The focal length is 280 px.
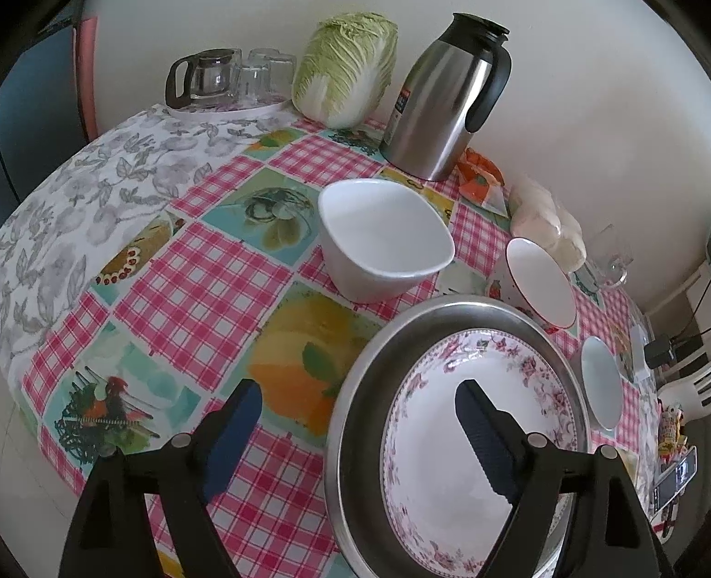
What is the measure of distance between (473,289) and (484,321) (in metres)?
0.112

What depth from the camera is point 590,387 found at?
235 millimetres

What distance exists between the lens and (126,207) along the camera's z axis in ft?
0.768

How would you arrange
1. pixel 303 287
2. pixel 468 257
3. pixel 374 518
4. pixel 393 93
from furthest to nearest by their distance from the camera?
pixel 393 93 → pixel 468 257 → pixel 303 287 → pixel 374 518

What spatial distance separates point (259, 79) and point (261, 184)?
259 millimetres

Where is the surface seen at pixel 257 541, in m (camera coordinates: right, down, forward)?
(-0.064, 0.160, 0.118)

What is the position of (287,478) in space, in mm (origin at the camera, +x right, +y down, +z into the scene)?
(-46, 125, 152)

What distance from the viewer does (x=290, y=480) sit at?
15.2cm

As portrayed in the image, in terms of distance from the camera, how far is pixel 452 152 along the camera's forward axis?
0.371 metres

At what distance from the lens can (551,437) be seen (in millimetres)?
170

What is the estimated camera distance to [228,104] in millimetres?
387

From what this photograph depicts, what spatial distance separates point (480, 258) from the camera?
12.94 inches

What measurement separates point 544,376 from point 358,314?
0.172 meters

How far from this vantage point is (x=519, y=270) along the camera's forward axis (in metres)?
0.284

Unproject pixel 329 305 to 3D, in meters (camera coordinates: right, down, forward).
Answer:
(-0.022, 0.014, 0.237)

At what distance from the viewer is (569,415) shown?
0.170 metres

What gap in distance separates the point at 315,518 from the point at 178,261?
23.7cm

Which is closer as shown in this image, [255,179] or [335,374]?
[335,374]

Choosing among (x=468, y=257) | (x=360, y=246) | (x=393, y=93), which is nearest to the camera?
(x=360, y=246)

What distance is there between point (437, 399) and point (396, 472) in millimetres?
58

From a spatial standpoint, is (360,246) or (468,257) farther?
(468,257)

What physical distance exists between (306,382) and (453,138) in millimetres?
369

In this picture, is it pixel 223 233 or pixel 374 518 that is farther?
pixel 223 233
